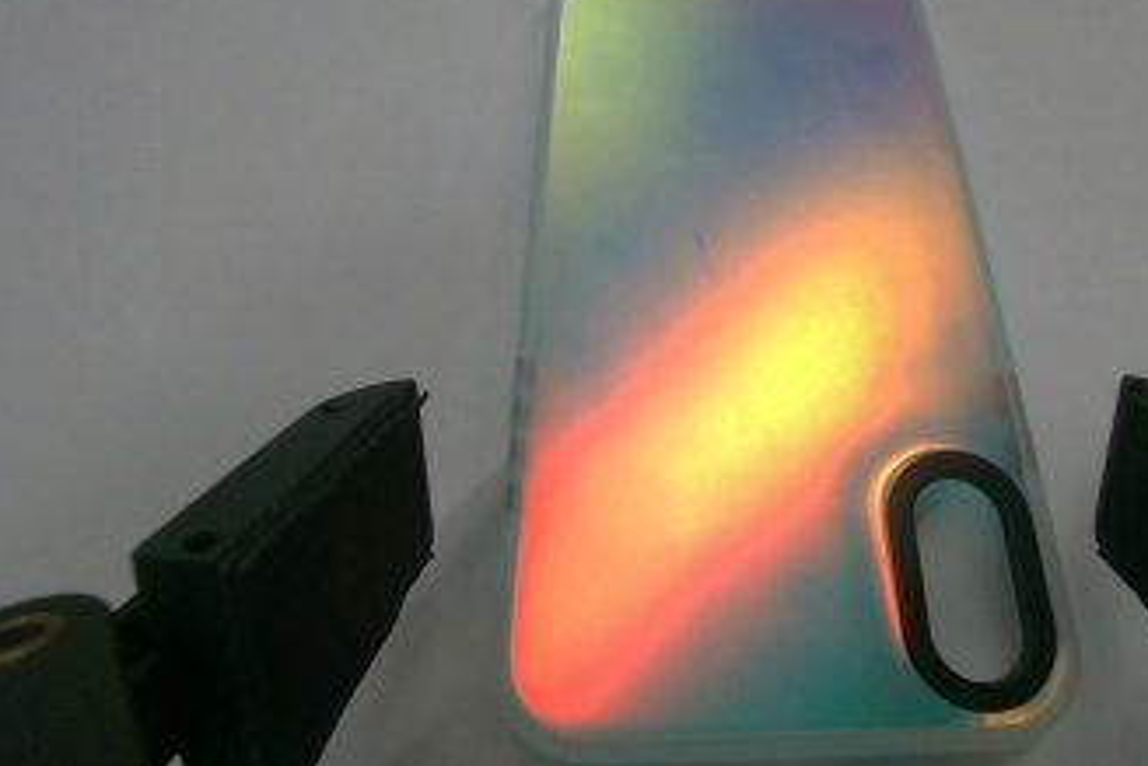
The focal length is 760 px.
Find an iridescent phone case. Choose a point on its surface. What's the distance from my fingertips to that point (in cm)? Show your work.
Where the fingertips would meet: at (745, 417), depth ≈ 11.4 cm
Iridescent phone case: at (768, 386), depth ≈ 12.2 cm
Ahead = object depth − fingertip depth = 12.2 − 11.4 = 0.8 cm
Right of the fingertips ≈ 0.4 cm
Down from the fingertips ≈ -0.4 cm
Total distance = √(ahead² + right² + down²) = √(0.8² + 0.4² + (-0.4)²) = 1.0 cm
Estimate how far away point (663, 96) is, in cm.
15.1
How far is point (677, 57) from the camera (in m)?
0.155
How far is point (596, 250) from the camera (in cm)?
13.5
